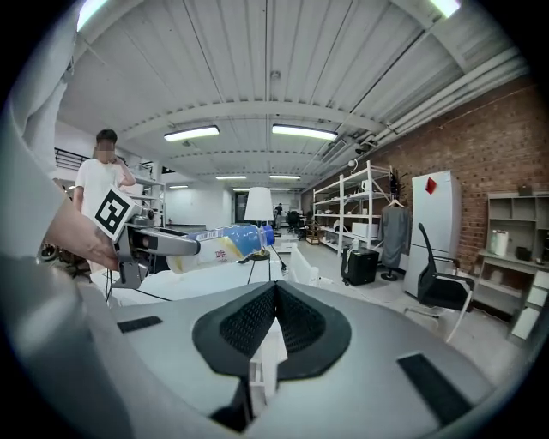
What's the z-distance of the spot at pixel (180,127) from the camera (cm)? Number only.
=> 205.8
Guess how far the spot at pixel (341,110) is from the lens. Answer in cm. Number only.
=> 175.9
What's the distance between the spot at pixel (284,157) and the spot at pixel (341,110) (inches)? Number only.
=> 93.0
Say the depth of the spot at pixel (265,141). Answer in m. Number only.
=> 3.069
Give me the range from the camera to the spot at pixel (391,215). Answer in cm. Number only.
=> 160.6
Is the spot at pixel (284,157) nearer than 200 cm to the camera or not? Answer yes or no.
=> no
